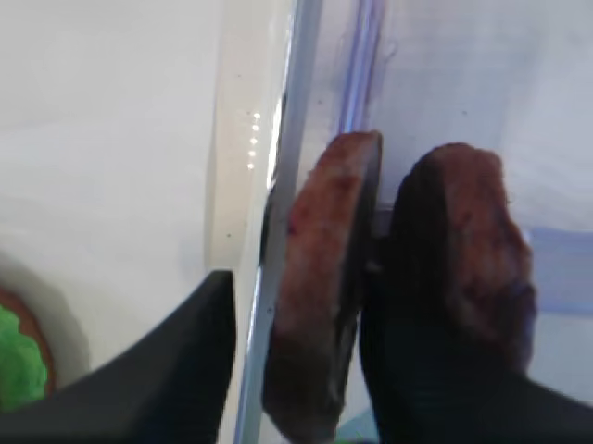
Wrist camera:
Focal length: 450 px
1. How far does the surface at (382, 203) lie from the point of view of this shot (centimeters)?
Depth: 17.8 centimeters.
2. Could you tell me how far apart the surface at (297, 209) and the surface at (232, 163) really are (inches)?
Just about 3.3 inches.
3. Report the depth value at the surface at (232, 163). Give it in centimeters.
Depth: 17.5 centimeters.
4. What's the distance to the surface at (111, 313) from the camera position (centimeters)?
Maybe 18.7 centimeters.
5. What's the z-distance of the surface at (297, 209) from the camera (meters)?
0.096 meters or so.
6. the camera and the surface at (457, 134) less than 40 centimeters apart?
Yes.
